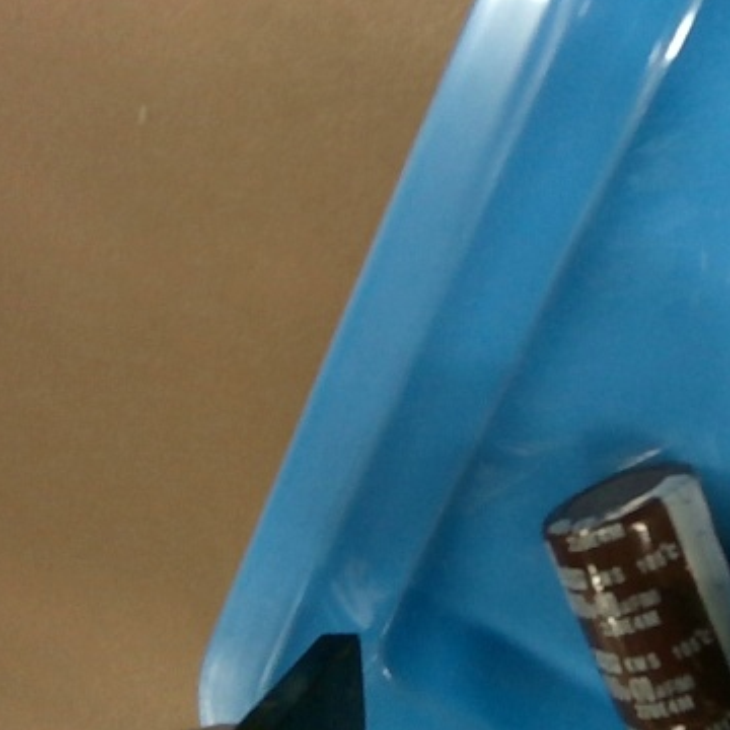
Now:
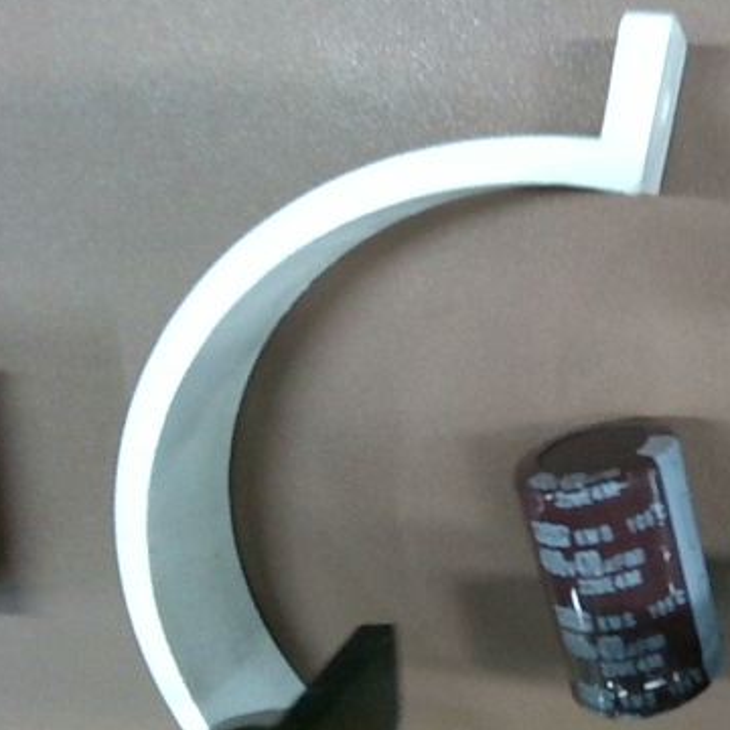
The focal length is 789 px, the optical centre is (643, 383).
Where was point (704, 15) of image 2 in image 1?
out of view
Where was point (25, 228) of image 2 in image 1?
out of view
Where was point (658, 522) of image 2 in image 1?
moved
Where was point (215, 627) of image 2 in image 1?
out of view
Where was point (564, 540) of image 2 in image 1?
moved
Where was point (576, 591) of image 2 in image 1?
moved
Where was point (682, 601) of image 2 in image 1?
moved
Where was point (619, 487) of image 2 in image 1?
moved
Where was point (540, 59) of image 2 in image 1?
out of view
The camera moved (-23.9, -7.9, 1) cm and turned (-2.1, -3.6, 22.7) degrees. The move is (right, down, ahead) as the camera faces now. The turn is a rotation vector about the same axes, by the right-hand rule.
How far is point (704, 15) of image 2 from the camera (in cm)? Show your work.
In image 1: out of view, so can't triangulate
Estimated depth ~ 12.9 cm
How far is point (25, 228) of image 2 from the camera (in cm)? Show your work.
In image 1: out of view, so can't triangulate
Estimated depth ~ 15.4 cm
